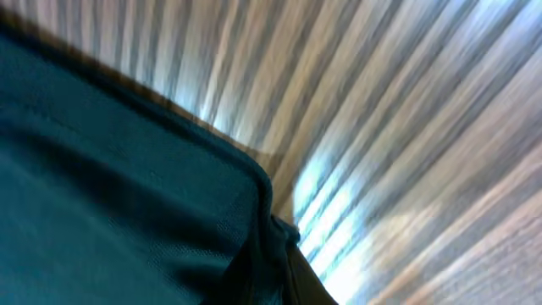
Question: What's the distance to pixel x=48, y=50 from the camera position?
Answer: roughly 7 centimetres

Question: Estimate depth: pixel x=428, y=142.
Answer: roughly 7 centimetres

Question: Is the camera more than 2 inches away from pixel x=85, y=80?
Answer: yes

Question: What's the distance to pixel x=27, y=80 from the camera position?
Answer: roughly 7 centimetres

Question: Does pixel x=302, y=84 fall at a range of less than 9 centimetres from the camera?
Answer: yes

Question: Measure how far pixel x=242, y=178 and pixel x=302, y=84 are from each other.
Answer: roughly 3 centimetres

